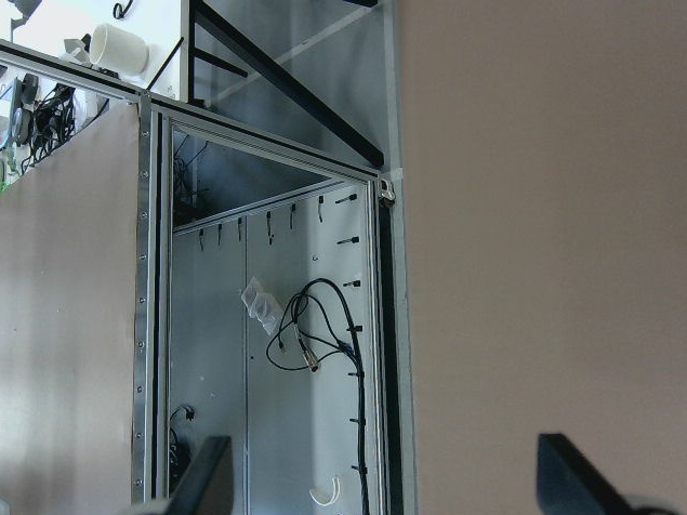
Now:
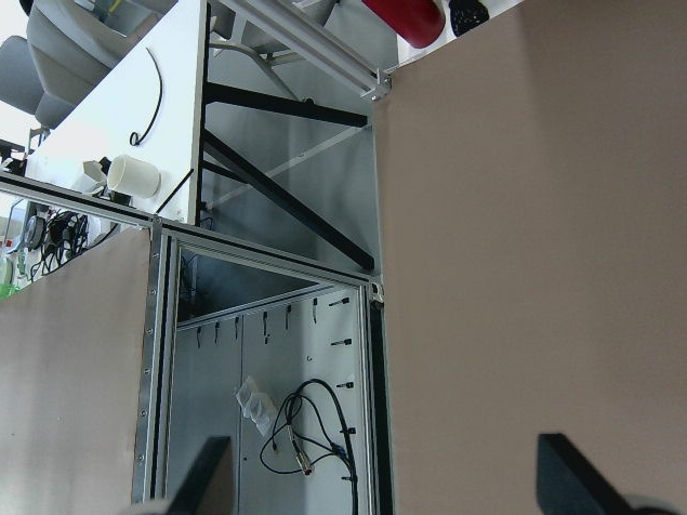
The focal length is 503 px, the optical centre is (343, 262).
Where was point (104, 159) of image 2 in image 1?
[86, 36]
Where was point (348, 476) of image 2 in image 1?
[355, 372]
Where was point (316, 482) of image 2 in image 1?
[323, 377]
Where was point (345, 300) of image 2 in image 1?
[353, 196]
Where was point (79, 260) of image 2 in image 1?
[67, 146]
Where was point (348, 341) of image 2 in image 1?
[356, 239]
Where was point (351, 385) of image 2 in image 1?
[358, 284]
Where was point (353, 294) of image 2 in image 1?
[361, 190]
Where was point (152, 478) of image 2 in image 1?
[154, 366]
